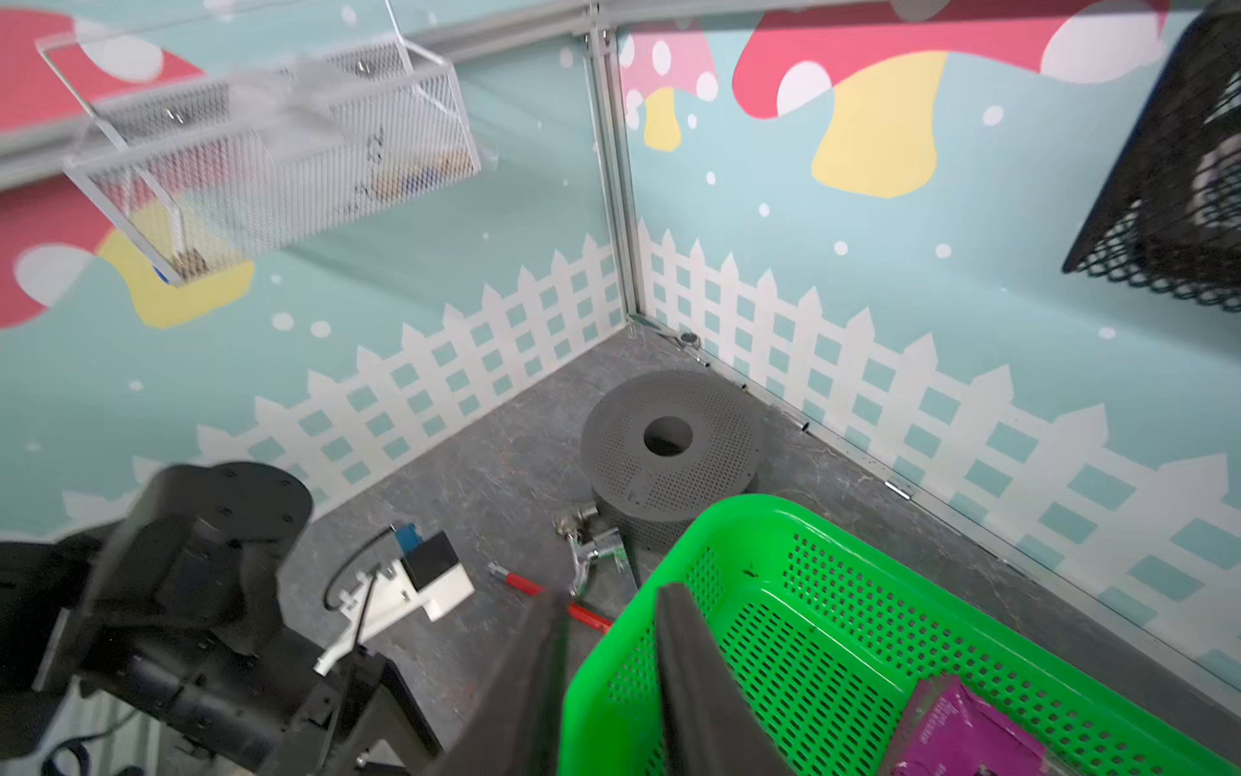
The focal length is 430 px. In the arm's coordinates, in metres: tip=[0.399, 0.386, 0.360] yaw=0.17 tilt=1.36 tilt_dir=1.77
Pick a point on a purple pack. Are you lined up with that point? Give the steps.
Purple pack: pixel (954, 736)
Going straight down, the gripper lands: below the image
Error right in the image ≈ 0.186 m
Error up in the image ≈ 0.041 m
Image right, in the arm's axes = (cos(yaw), sin(yaw)) = (cos(0.17), sin(0.17)) = (0.986, 0.169)
Image up, in the arm's axes = (-sin(yaw), cos(yaw)) = (-0.169, 0.986)
Move = error right · image right + error up · image up = 0.186 · (0.986, 0.169) + 0.041 · (-0.169, 0.986) = (0.176, 0.072) m
New position = tip + move = (0.399, 0.386) + (0.176, 0.072) = (0.575, 0.458) m
Length of the move = √(0.176² + 0.072²) = 0.190 m
Lined up (within 0.02 m)? 0.190 ≥ 0.02, so no
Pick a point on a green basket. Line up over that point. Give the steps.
Green basket: pixel (834, 626)
Going straight down, the gripper lands: below the image
Error right in the image ≈ 0.154 m
Error up in the image ≈ 0.130 m
Image right, in the arm's axes = (cos(yaw), sin(yaw)) = (cos(0.17), sin(0.17)) = (0.986, 0.169)
Image up, in the arm's axes = (-sin(yaw), cos(yaw)) = (-0.169, 0.986)
Move = error right · image right + error up · image up = 0.154 · (0.986, 0.169) + 0.130 · (-0.169, 0.986) = (0.130, 0.154) m
New position = tip + move = (0.399, 0.386) + (0.130, 0.154) = (0.529, 0.540) m
Length of the move = √(0.130² + 0.154²) = 0.202 m
Lined up to begin with (within 0.02 m)? 0.202 ≥ 0.02, so no
